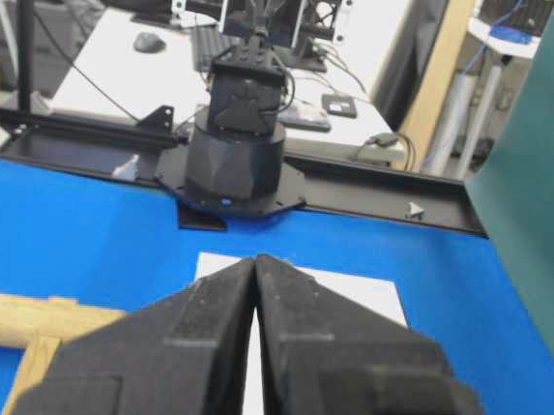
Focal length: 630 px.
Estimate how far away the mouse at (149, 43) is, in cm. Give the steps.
True size ≈ 7.5 cm
Endpoints: (133, 43), (165, 43)
Apparent size = 165 - 133 = 32 px
Depth = focal length · true size / apparent size = 630 · 7.5 / 32 = 147.7 cm
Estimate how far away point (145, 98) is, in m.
1.171
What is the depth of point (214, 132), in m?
0.742
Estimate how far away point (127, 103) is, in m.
1.131
